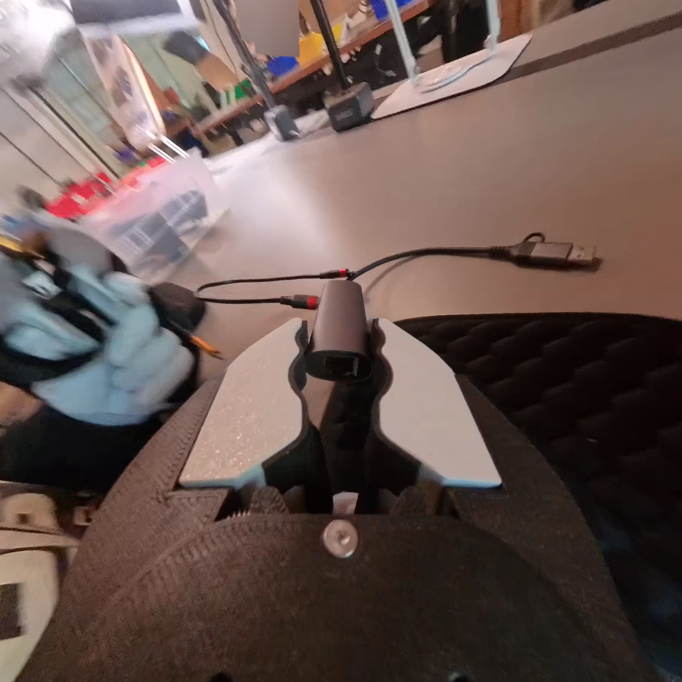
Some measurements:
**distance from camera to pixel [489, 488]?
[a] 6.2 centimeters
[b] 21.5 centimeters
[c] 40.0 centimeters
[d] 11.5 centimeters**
a

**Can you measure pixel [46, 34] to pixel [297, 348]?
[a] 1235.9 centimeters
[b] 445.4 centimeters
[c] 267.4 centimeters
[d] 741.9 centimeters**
d

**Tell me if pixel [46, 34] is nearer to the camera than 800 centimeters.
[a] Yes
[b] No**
a

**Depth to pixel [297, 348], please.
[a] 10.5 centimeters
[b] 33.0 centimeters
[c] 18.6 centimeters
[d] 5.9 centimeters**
a

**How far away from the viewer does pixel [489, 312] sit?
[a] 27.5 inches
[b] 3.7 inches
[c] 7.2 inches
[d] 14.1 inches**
c

